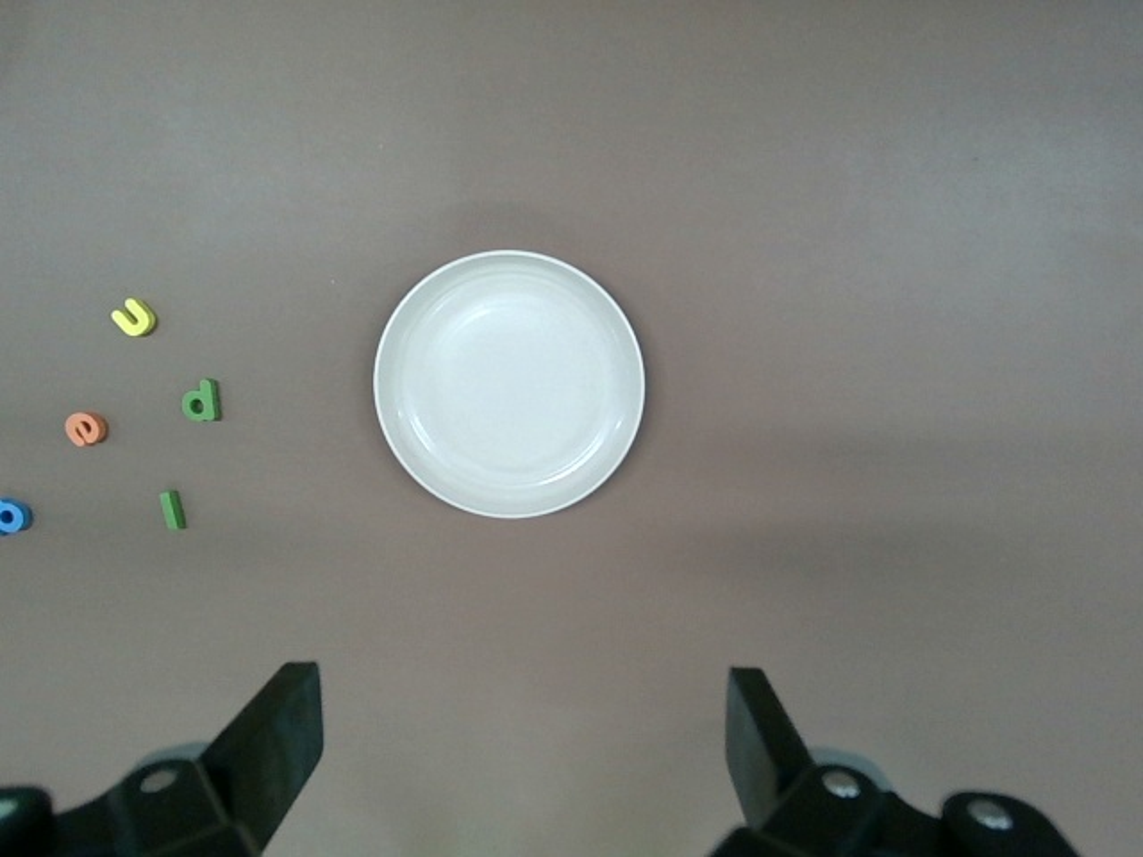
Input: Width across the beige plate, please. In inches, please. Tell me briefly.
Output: 7.9 inches, roughly.
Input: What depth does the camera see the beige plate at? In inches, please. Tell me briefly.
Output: The camera is 20.8 inches from the beige plate.
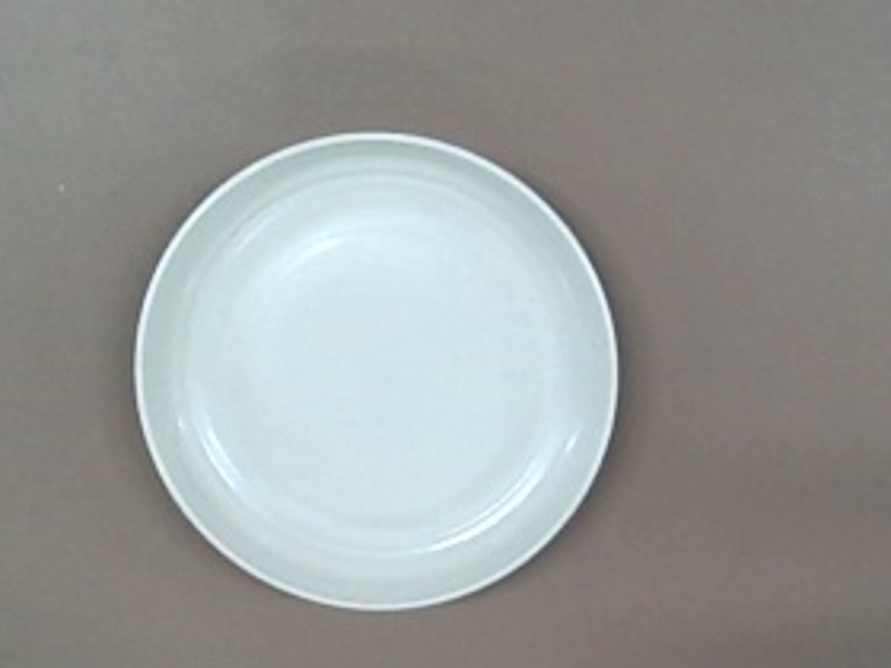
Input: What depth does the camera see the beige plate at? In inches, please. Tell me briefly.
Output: The camera is 20.8 inches from the beige plate.
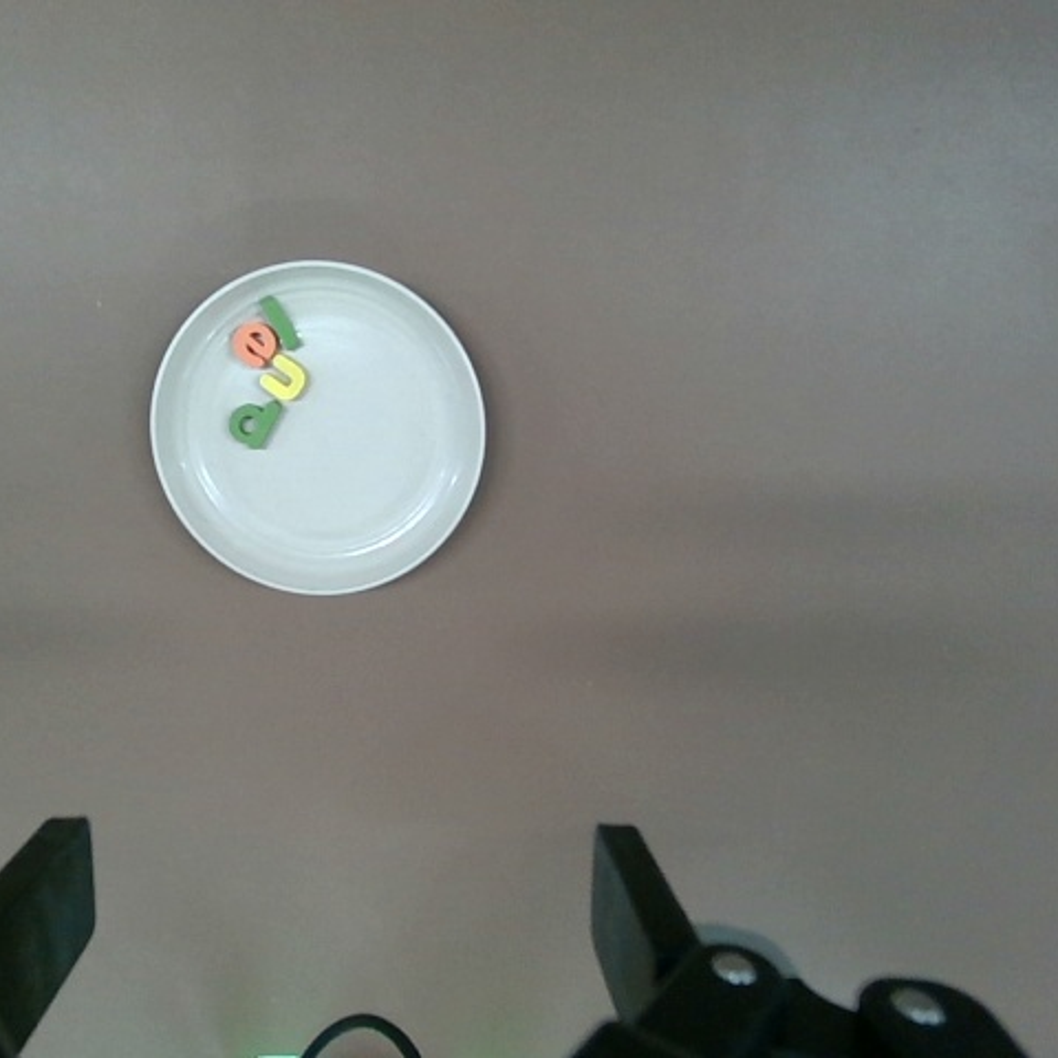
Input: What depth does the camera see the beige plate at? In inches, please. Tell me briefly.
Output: The camera is 21.0 inches from the beige plate.
